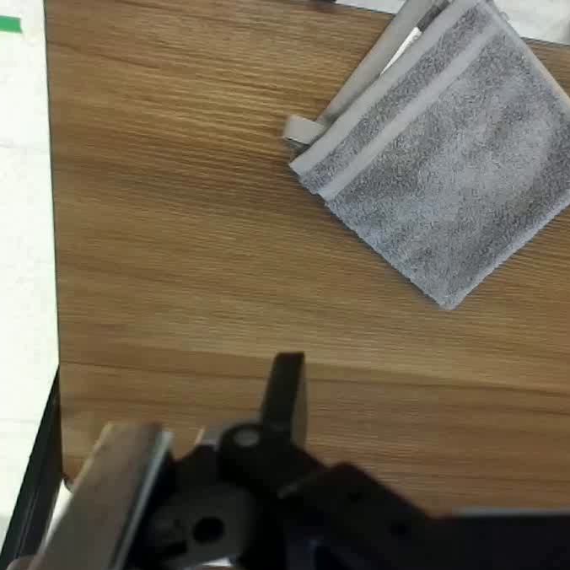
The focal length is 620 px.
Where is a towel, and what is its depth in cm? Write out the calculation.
Location: (463, 161)
Endpoints: (356, 235), (546, 70)
Apparent size = √((546 - 356)² + (235 - 70)²) = 252 px
Physical size ≈ 16.8 cm
Distance = focal length · physical size / apparent size = 620 · 16.8 / 252 = 41.3 cm
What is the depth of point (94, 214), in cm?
44.7
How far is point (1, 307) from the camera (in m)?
1.263
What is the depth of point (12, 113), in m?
1.107
